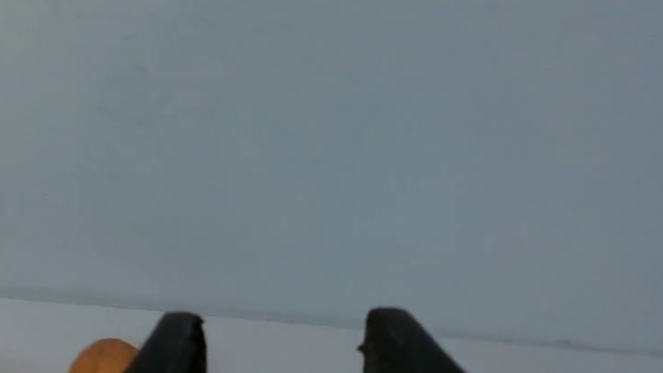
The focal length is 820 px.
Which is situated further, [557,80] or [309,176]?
[309,176]

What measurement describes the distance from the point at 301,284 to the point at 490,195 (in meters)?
0.168

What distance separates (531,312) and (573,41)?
23.5 cm

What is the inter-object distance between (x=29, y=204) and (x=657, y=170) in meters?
0.462

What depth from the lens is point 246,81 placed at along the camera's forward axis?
55.9cm

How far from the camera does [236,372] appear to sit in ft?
2.134

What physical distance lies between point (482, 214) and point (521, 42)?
13.9 cm

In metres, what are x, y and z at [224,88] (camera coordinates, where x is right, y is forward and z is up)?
(-0.074, 0.564, 0.068)

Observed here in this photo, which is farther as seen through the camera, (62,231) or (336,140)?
(62,231)

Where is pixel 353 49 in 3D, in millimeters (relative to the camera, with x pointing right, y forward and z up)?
(14, 541, 90)

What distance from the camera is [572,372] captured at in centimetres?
67.3

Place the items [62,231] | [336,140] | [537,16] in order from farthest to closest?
[62,231], [336,140], [537,16]

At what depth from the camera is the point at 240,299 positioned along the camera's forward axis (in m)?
0.684

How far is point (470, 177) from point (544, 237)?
0.077m

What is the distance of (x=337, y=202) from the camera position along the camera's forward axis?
61.6 centimetres

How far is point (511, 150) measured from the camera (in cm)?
57.9

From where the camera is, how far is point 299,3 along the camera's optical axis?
0.524 metres

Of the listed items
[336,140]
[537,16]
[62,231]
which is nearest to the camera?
[537,16]

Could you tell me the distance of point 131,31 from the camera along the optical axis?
542mm

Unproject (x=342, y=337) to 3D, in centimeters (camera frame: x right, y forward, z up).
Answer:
(0.8, 68.6, -12.4)

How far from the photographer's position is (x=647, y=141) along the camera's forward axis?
1.870 feet

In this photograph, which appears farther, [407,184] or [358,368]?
[358,368]

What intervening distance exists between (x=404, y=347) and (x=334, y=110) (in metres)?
0.471
